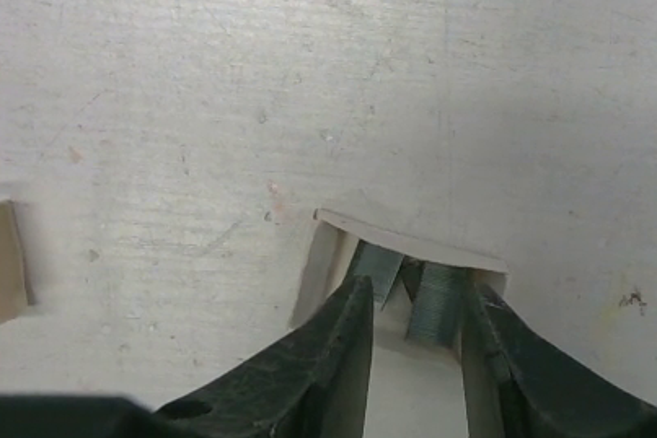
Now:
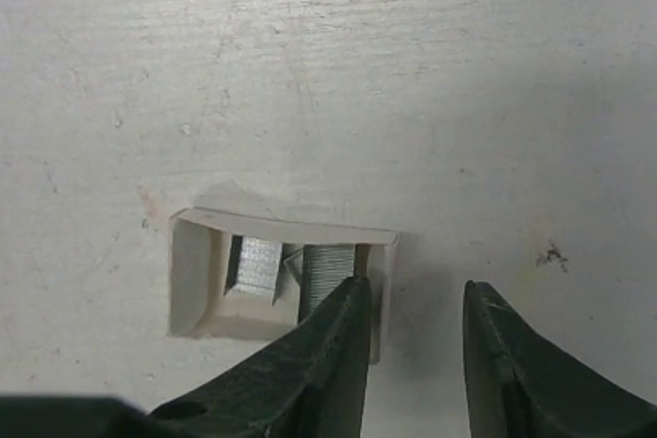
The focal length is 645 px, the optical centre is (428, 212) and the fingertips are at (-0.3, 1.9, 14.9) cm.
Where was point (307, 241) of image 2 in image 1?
[425, 257]
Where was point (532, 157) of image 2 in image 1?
[633, 210]
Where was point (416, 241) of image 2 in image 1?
[520, 271]
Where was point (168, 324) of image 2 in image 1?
[289, 315]
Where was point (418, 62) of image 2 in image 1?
[551, 111]
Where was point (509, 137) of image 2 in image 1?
[617, 190]
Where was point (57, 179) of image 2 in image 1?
[191, 162]
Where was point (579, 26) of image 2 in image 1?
out of view
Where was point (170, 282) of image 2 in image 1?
[301, 275]
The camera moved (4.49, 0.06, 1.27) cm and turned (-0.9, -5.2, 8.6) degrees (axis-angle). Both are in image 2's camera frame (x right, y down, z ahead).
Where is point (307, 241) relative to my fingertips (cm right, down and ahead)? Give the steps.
Match in image 1: (425, 257)
Lens distortion: small
Corrected for the turn = (425, 257) rotated by (0.9, 5.2, -8.6) degrees = (489, 243)
Shift in x = 489 − 307 = 182 px
Pixels from centre = 489 − 428 = 61 px
Depth = (focal length × move right − pixels from centre × move ahead) ÷ shift = (645 × 4.49 − 61 × 1.27) ÷ 182 = (2896.05 − 77.47) ÷ 182 = 2818.58 ÷ 182 = 15.5 cm
Right of the camera = (x − centre x) × depth ÷ focal length = (307 − 428) × 15.5 ÷ 645 = -2.9 cm
Down from the camera = (y − centre y) × depth ÷ focal length = (241 − 212) × 15.5 ÷ 645 = 0.7 cm
From the fingertips = (right, down, depth) − fingertips = (-2.9, 0.7, 15.5) − (-0.3, 1.9, 14.9) = (-2.6, -1.2, 0.6) cm
Is that point where the fingertips would close? maybe
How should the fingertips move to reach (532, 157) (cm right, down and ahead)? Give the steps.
Match in image 1: (633, 210)
Lens distortion: small
Corrected for the turn = (633, 210) rotated by (0.9, 5.2, -8.6) degrees = (696, 163)
Shift in x = 696 − 532 = 164 px
Pixels from centre = 696 − 428 = 268 px
Depth = (focal length × move right − pixels from centre × move ahead) ÷ shift = (645 × 4.49 − 268 × 1.27) ÷ 164 = (2896.05 − 340.36) ÷ 164 = 2555.69 ÷ 164 = 15.6 cm
Right of the camera = (x − centre x) × depth ÷ focal length = (532 − 428) × 15.6 ÷ 645 = 2.5 cm
Down from the camera = (y − centre y) × depth ÷ focal length = (157 − 212) × 15.6 ÷ 645 = -1.3 cm
From the fingertips = (right, down, depth) − fingertips = (2.5, -1.3, 15.6) − (-0.3, 1.9, 14.9) = (2.8, -3.2, 0.7) cm
Is that point where the fingertips would close? no
